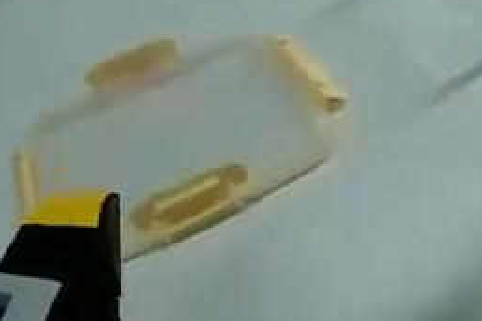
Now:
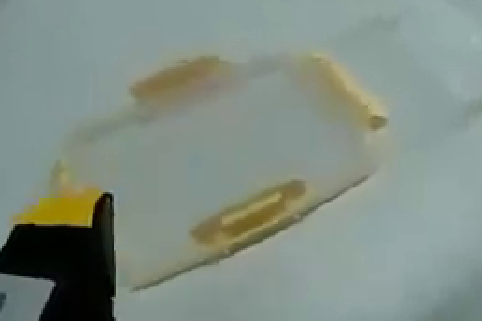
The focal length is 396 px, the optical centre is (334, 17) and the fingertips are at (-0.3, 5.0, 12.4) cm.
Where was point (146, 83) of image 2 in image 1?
[101, 69]
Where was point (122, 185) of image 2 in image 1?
[81, 174]
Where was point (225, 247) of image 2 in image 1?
[165, 235]
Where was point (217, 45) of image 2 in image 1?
[182, 31]
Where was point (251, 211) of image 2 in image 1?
[185, 197]
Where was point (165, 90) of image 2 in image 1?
[120, 77]
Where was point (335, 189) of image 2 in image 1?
[288, 174]
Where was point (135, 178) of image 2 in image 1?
[89, 166]
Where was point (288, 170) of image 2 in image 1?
[231, 155]
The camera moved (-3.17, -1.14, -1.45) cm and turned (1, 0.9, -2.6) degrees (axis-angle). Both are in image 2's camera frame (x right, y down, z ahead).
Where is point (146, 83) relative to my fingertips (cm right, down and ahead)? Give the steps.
Match in image 1: (101, 69)
Lens distortion: too large to triangulate
Depth ~ 22.1 cm
Right of the camera ~ -11.5 cm
Down from the camera ~ 4.0 cm
Offset = (right, down, depth) - fingertips = (-11.5, 4.0, 22.1) - (-0.3, 5.0, 12.4) = (-11.2, -1.0, 9.7) cm
Is that point where the fingertips would close? no
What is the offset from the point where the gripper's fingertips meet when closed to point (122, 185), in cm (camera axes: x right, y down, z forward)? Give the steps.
Match in image 1: (81, 174)
Lens distortion: too large to triangulate
Depth ~ 19.4 cm
Right of the camera ~ -12.5 cm
Down from the camera ~ 9.9 cm
Offset = (right, down, depth) - fingertips = (-12.5, 9.9, 19.4) - (-0.3, 5.0, 12.4) = (-12.2, 4.9, 7.0) cm
Is that point where the fingertips would close? no
